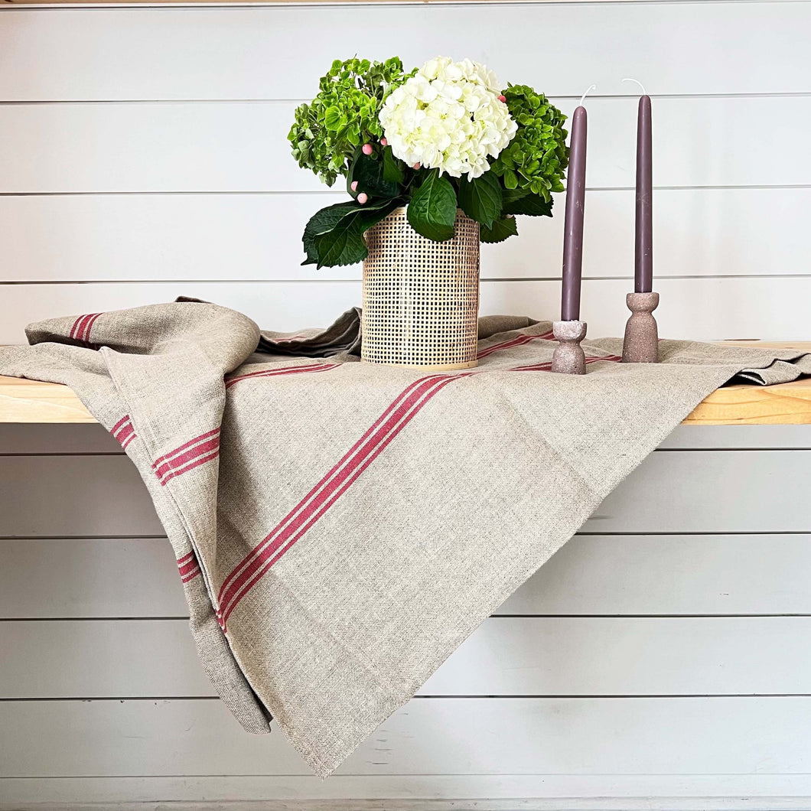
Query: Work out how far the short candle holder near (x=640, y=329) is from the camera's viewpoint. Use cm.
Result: The short candle holder near (x=640, y=329) sits about 145.1 cm away.
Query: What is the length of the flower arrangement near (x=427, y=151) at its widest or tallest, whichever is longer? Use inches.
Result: Roughly 12.7 in at its longest.
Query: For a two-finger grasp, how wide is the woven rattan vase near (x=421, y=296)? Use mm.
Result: Somewhere near 139 mm.
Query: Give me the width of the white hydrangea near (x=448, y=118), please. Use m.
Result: Maybe 0.156 m.
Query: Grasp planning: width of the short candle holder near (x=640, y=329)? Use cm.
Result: Best guess: 4.0 cm.
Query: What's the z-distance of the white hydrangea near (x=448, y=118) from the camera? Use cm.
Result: 131.9 cm from the camera.
